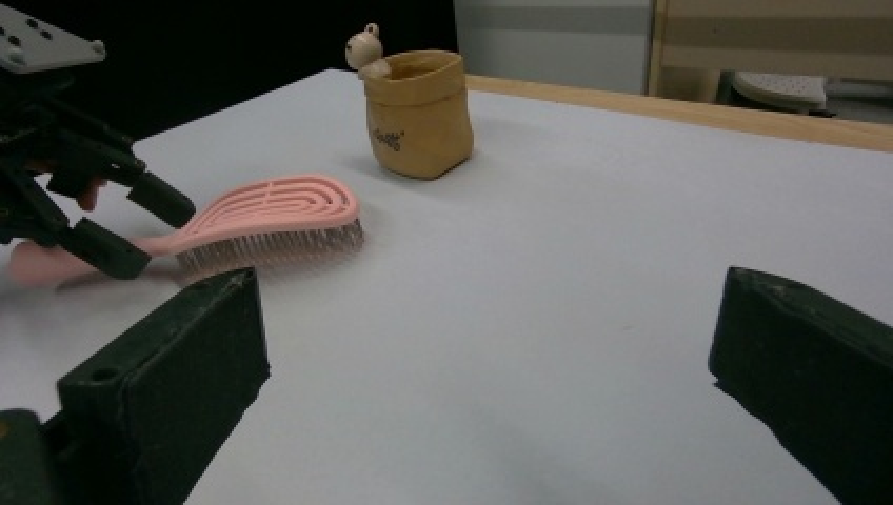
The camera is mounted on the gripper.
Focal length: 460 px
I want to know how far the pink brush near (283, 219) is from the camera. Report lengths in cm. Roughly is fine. 27cm from the camera.
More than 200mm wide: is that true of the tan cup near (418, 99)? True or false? false
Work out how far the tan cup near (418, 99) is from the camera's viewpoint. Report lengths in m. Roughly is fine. The camera is 0.31m from the tan cup near (418, 99).
